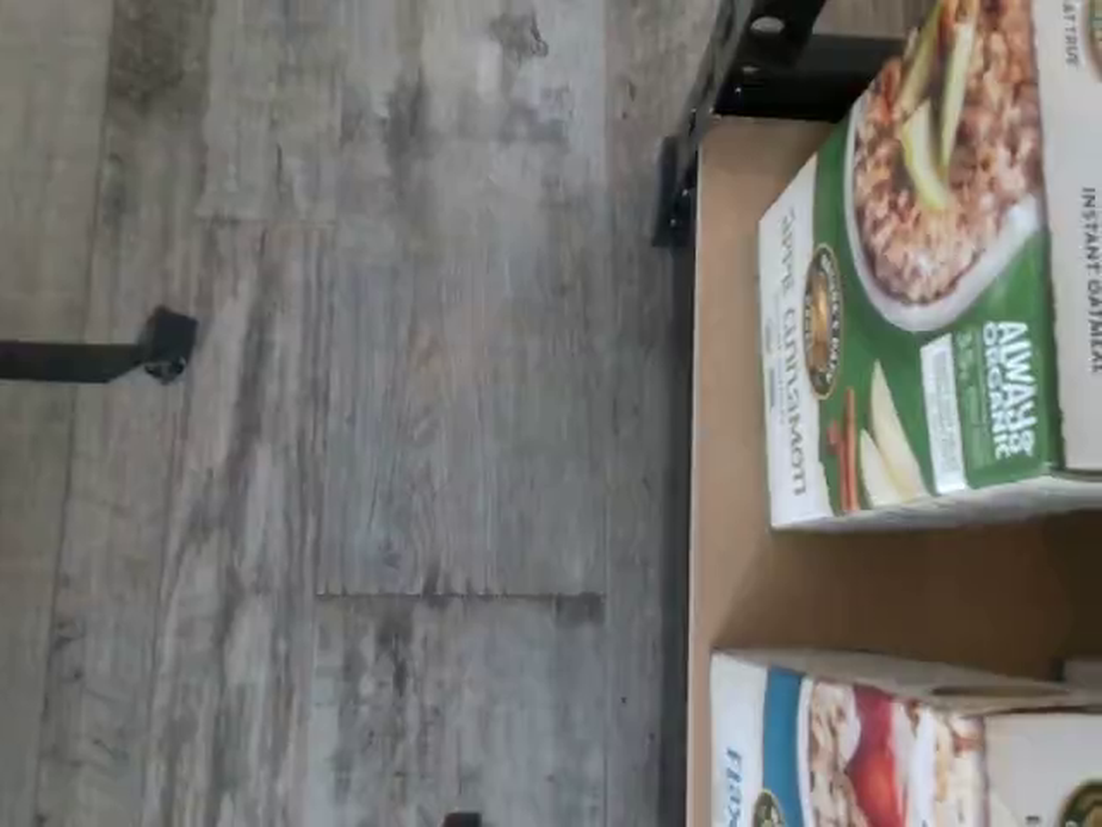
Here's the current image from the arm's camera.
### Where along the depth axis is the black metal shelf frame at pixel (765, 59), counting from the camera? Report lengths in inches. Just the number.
16

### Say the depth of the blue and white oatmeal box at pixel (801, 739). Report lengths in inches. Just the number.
11

